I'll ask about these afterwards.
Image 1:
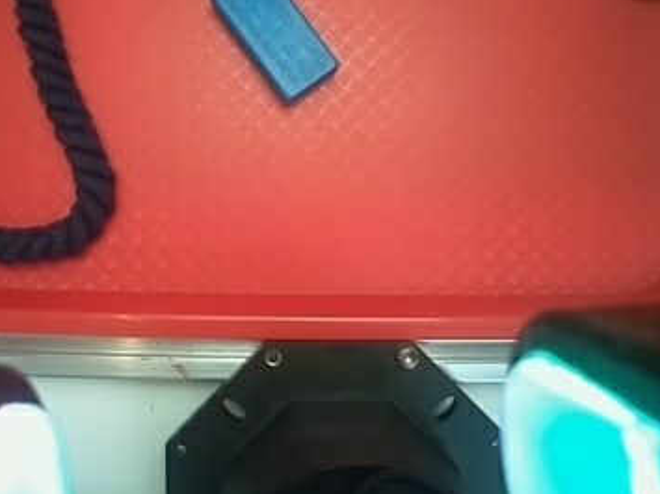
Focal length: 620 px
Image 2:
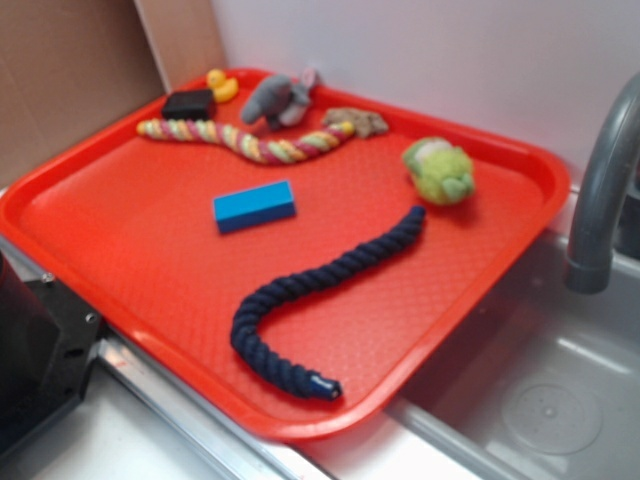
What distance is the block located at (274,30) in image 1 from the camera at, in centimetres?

~27.2 cm

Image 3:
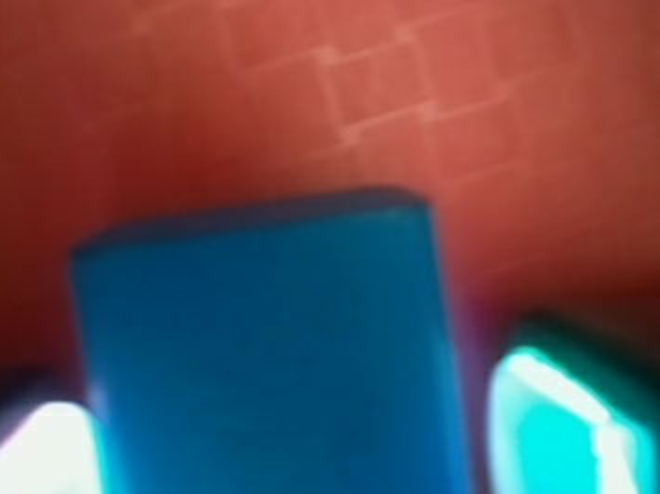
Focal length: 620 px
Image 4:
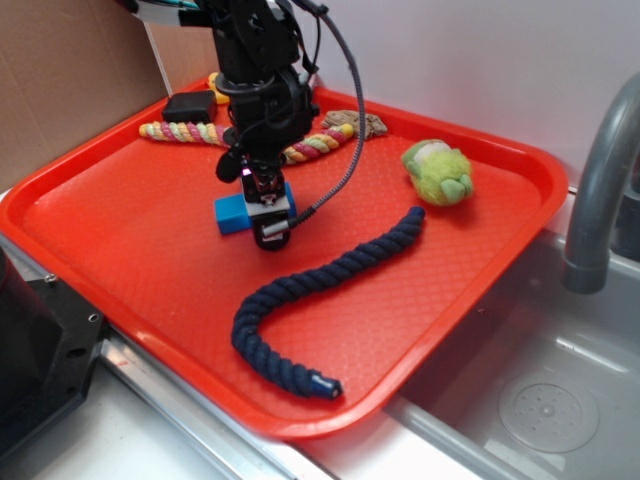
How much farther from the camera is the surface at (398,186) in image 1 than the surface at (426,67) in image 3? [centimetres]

22.7 cm

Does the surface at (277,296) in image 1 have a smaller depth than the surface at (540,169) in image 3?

No

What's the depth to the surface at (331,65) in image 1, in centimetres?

~27.6 cm

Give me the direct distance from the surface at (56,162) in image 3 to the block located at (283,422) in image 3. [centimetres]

~3.4 cm

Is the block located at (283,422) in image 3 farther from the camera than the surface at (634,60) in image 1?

No

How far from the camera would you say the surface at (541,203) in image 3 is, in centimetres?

~6.7 cm

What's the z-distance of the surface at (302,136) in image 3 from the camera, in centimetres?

~6.3 cm

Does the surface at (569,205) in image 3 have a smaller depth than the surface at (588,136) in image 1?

Yes

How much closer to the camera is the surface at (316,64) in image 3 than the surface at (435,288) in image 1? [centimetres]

23.2 cm

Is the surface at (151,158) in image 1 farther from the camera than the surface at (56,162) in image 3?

Yes

